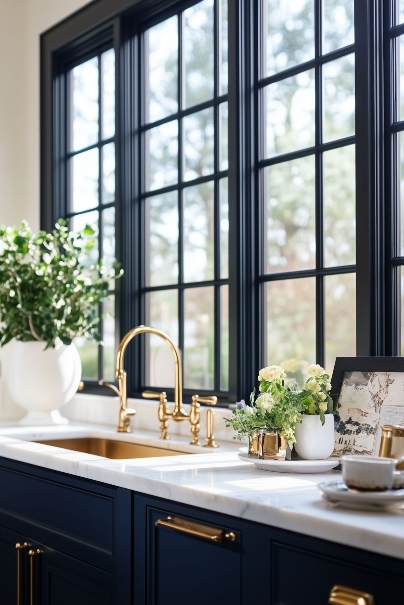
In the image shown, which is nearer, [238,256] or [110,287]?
[238,256]

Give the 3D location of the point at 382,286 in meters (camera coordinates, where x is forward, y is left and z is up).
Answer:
(2.03, -0.52, 0.05)

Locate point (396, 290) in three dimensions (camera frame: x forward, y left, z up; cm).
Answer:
(203, -56, 4)

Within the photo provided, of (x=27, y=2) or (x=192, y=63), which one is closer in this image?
(x=192, y=63)

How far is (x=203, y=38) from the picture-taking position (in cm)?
297

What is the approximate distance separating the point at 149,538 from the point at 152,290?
5.16ft

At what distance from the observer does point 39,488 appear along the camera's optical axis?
84.9 inches

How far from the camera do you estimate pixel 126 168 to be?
3191 millimetres

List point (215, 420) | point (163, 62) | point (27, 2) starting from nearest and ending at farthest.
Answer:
1. point (215, 420)
2. point (163, 62)
3. point (27, 2)

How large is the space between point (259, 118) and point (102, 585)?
166 centimetres

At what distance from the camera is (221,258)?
274 cm

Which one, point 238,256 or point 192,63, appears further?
point 192,63

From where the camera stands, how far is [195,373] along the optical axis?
400 cm

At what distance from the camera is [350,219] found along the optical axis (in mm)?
8312

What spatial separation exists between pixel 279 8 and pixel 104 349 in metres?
1.72

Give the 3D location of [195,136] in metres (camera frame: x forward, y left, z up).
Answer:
(4.50, 0.04, 1.07)

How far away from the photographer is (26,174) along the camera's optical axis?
378cm

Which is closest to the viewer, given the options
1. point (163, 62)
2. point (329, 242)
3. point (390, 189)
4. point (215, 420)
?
point (390, 189)

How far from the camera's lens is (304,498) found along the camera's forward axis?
1.39 meters

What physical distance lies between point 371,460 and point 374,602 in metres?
0.27

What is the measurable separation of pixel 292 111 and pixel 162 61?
5.75 meters

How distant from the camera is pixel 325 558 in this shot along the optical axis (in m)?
1.24

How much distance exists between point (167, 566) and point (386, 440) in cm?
58
